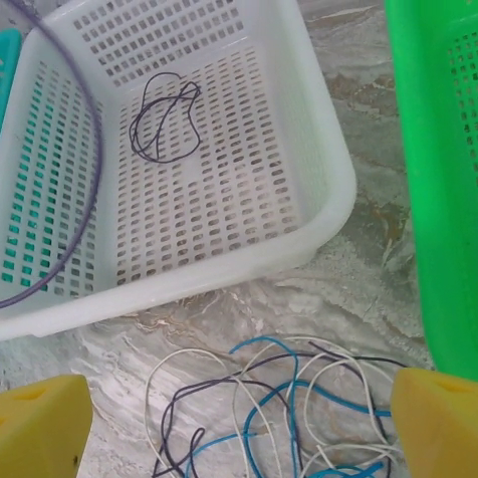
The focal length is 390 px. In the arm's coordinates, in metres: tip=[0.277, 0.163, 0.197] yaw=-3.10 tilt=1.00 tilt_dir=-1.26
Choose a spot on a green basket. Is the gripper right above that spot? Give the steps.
Green basket: at (474, 60)
Where the gripper would land: (352, 428)
Error right in the picture ≈ 0.137 m
Error up in the picture ≈ 0.259 m
Picture right, in the arm's axes = (cos(yaw), sin(yaw)) = (cos(-3.10), sin(-3.10)) = (-0.999, -0.042)
Picture up, in the arm's axes = (-sin(yaw), cos(yaw)) = (0.042, -0.999)
Move = error right × picture right + error up × picture up = 0.137 × (-0.999, -0.042) + 0.259 × (0.042, -0.999) = (-0.126, -0.264) m
Target = tip + move = (0.277, 0.163) + (-0.126, -0.264) = (0.151, -0.101) m
Distance to move = √((-0.126)² + (-0.264)²) = 0.293 m
Lined up (within 0.02 m)? 0.293 ≥ 0.02, so no
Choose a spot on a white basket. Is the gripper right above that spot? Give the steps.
White basket: at (245, 210)
Where the gripper would land: (352, 428)
Error right in the picture ≈ -0.062 m
Error up in the picture ≈ 0.170 m
Picture right, in the arm's axes = (cos(yaw), sin(yaw)) = (cos(-3.10), sin(-3.10)) = (-0.999, -0.042)
Picture up, in the arm's axes = (-sin(yaw), cos(yaw)) = (0.042, -0.999)
Move = error right × picture right + error up × picture up = -0.062 × (-0.999, -0.042) + 0.170 × (0.042, -0.999) = (0.069, -0.167) m
Target = tip + move = (0.277, 0.163) + (0.069, -0.167) = (0.346, -0.004) m
Distance to move = √(0.069² + (-0.167)²) = 0.181 m
Lined up (within 0.02 m)? 0.181 ≥ 0.02, so no
